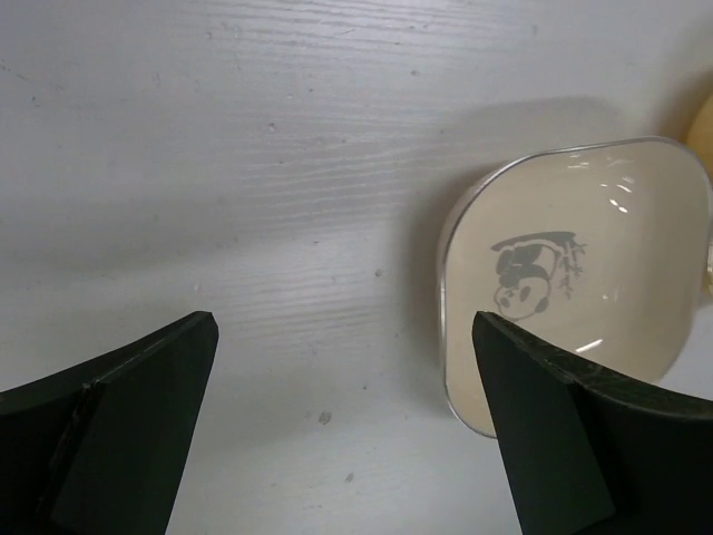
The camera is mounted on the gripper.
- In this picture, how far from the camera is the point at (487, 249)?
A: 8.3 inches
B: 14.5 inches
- A
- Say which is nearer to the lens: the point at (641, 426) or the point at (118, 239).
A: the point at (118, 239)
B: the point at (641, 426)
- B
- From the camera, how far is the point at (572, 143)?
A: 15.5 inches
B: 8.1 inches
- B
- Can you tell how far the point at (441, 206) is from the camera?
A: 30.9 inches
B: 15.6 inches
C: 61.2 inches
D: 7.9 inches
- D
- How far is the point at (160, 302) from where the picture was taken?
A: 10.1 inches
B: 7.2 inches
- B
